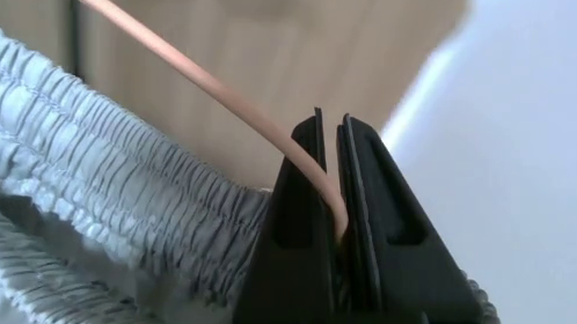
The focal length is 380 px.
Determine whether the surface at (293, 10) or the surface at (424, 118) is closer to the camera. surface at (293, 10)
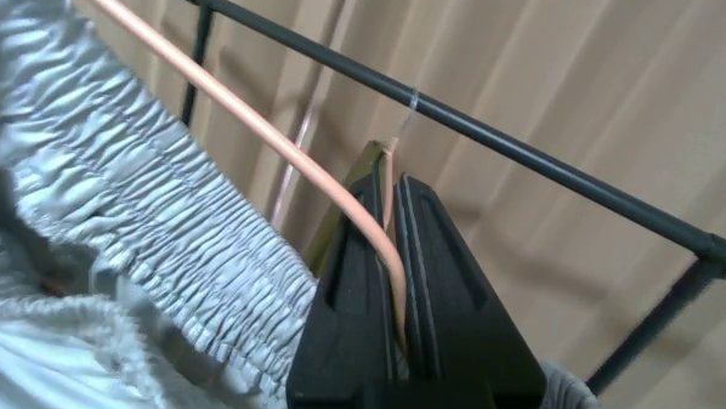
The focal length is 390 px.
Determine whether the surface at (707, 11) or the surface at (509, 202) is closer to the camera. surface at (707, 11)
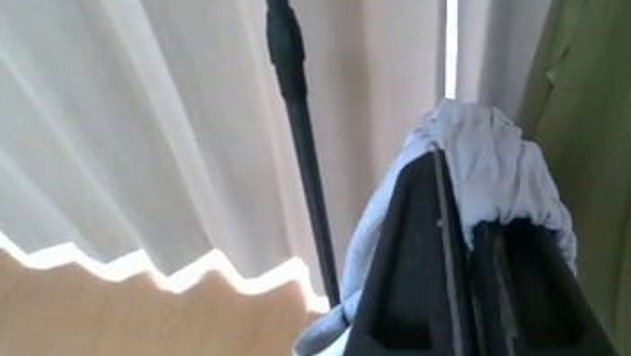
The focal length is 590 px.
Determine whether the surface at (145, 165) or the surface at (40, 228) is closer to the camera. surface at (145, 165)
